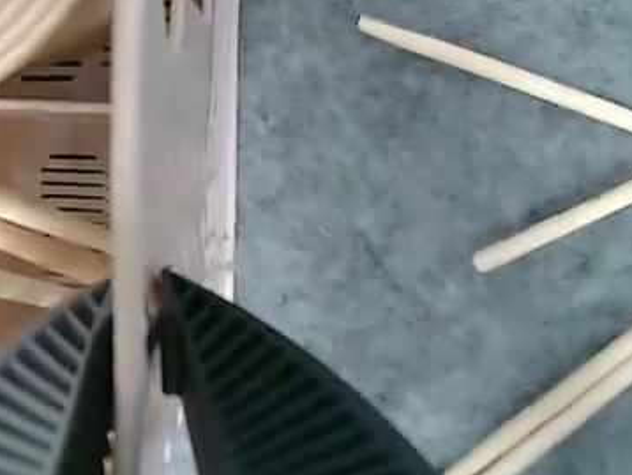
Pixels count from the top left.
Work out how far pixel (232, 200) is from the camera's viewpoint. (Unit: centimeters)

I'd estimate 22 centimeters.

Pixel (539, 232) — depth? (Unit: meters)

About 0.22 meters.

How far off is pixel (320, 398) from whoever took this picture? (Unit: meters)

Estimated at 0.10 meters.

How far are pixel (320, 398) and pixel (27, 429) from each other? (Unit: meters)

Straight line: 0.03 meters.

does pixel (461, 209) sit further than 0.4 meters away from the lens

Nope.

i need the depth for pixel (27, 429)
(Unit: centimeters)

9 centimeters.

